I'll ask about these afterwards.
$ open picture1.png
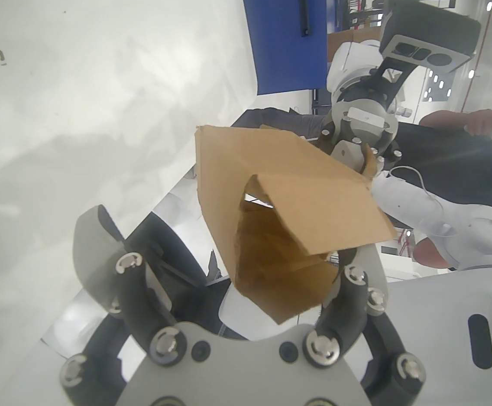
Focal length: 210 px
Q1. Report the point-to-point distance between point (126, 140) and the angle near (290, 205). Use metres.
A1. 0.254 metres

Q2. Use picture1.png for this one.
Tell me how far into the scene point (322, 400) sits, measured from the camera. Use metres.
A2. 0.048 metres

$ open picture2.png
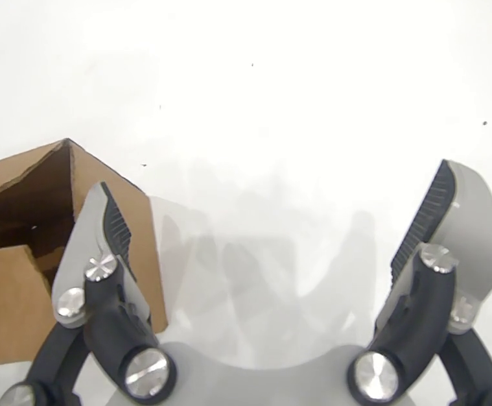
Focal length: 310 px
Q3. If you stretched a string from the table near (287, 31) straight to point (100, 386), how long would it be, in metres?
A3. 0.275 metres

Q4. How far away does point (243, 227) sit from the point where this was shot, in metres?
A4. 0.196 metres

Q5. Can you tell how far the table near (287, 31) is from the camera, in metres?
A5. 0.242 metres

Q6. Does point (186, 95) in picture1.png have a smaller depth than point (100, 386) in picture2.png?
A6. No

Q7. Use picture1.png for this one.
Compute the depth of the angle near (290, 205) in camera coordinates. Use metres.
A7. 0.085 metres

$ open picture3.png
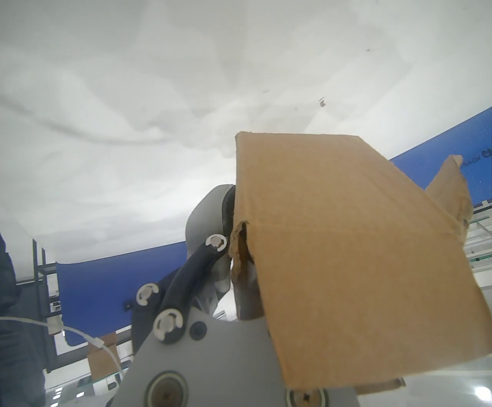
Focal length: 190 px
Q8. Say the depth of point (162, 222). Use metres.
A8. 0.320 metres

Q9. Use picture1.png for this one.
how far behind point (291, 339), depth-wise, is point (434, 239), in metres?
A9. 0.407 metres

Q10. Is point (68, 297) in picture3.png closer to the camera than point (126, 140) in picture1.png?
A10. No

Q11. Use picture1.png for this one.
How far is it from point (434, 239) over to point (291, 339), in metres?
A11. 0.596 metres

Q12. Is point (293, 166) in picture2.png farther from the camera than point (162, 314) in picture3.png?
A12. Yes

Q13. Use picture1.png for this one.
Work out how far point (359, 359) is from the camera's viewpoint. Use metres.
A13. 0.312 metres

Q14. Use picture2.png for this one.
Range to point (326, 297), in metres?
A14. 0.180 metres

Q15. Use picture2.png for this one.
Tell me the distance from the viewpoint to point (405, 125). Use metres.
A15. 0.208 metres

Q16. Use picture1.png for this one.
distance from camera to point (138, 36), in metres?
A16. 0.256 metres

